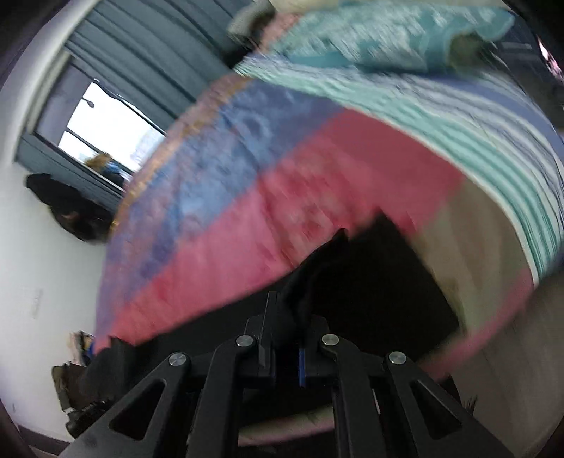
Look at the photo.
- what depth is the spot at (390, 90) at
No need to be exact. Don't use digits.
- Twenty-seven centimetres.
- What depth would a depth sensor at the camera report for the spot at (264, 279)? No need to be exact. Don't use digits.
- Twenty-six centimetres.
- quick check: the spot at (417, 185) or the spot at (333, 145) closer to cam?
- The spot at (417, 185).
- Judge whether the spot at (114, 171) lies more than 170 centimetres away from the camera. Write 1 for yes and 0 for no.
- 1
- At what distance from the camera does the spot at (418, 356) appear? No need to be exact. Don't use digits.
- Thirteen centimetres.
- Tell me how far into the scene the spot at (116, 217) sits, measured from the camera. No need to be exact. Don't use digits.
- One hundred fourteen centimetres.
